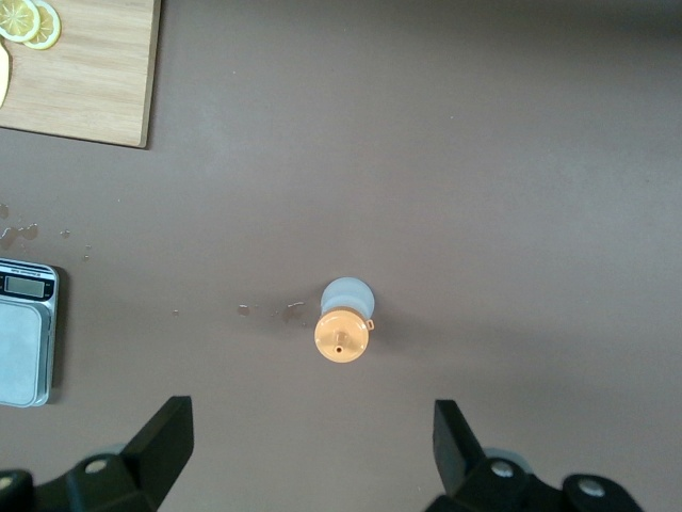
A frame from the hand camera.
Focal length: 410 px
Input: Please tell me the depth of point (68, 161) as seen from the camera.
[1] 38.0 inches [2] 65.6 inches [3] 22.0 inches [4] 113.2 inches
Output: [3]
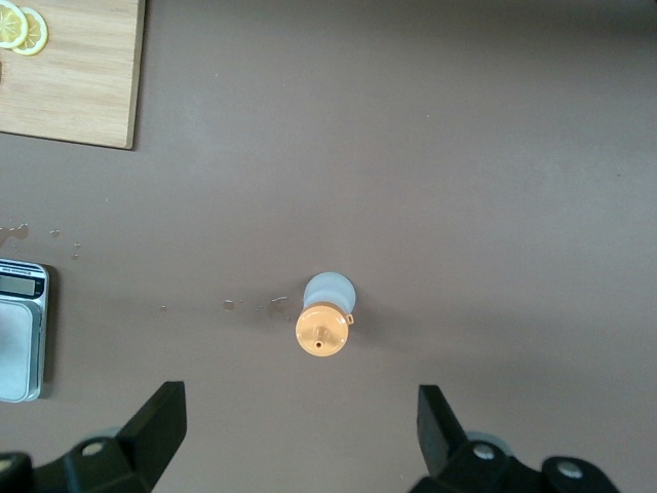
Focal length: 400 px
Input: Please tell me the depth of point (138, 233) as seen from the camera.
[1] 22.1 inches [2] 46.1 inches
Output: [1]
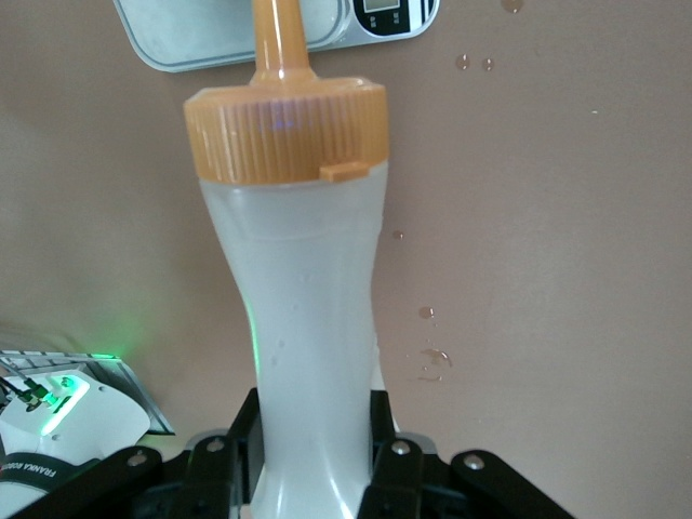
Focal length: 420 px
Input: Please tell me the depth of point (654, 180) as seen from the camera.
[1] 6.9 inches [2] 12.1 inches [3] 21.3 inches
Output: [2]
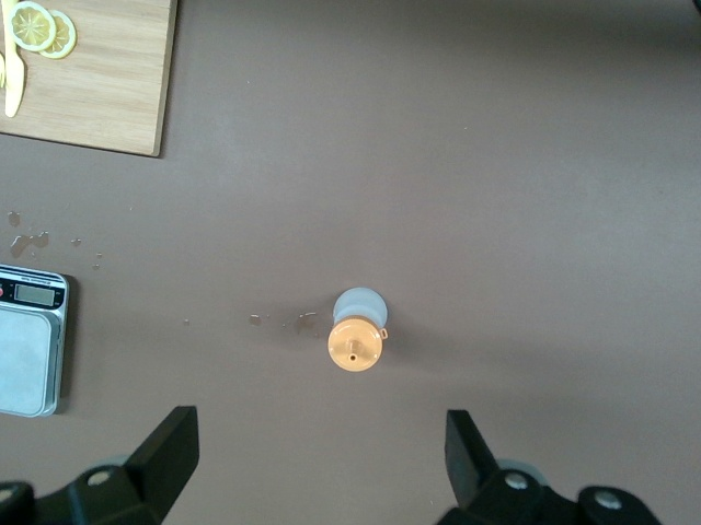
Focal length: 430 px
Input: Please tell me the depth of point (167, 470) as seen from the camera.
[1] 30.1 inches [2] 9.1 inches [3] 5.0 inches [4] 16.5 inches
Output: [3]
